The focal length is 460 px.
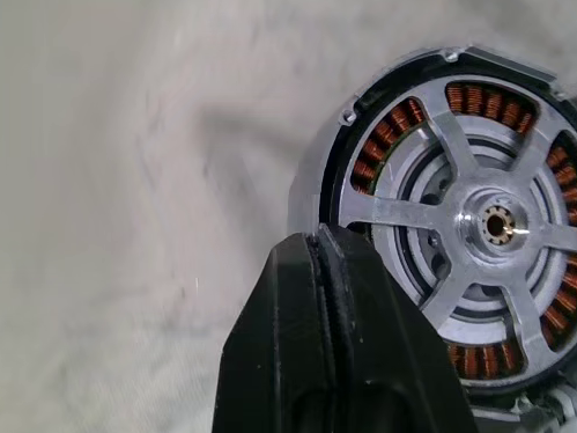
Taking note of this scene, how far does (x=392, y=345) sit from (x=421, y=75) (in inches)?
4.00

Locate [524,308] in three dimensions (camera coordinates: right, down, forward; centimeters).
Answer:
(6.6, 2.6, 12.8)

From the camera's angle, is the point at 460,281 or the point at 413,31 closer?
the point at 460,281

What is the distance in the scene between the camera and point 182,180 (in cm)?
15.6

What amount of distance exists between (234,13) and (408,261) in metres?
0.109

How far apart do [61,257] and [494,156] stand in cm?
14.0

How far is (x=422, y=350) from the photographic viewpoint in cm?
6.3

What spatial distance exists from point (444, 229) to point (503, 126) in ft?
0.133

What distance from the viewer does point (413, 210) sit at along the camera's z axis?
128 mm

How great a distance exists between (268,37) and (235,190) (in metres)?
0.058

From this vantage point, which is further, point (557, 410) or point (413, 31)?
point (413, 31)

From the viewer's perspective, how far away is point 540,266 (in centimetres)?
13.6

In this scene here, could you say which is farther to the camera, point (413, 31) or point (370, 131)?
point (413, 31)

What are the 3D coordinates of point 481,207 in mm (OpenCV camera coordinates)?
(53, -2, 127)

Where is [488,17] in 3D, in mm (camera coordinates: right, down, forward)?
(78, -77, 177)

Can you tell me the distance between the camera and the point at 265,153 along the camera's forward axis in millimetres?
160

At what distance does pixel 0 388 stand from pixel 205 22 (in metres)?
0.141

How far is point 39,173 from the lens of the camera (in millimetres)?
150

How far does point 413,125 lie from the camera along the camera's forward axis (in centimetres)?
13.4

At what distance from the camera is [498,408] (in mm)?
127

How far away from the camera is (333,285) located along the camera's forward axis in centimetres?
7.6
